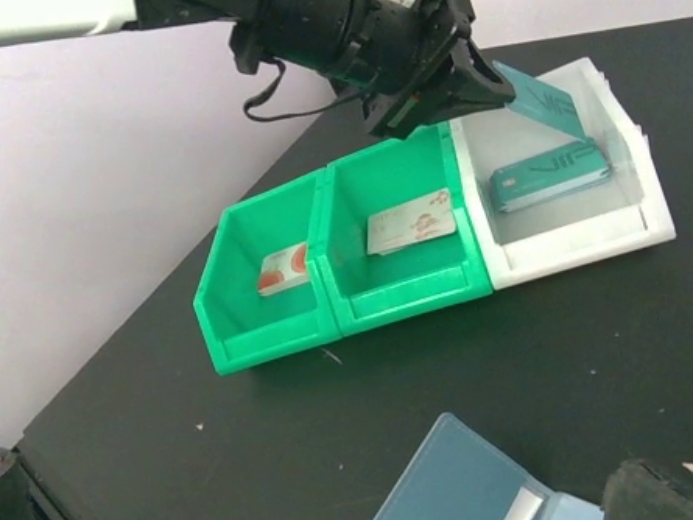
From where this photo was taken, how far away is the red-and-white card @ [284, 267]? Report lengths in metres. 0.618 metres
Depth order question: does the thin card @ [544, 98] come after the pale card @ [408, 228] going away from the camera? no
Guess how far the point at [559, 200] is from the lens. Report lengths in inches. 20.5 inches
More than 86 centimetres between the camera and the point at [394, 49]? no
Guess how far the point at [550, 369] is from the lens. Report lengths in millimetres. 406 millimetres
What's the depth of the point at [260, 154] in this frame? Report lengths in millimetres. 905 millimetres
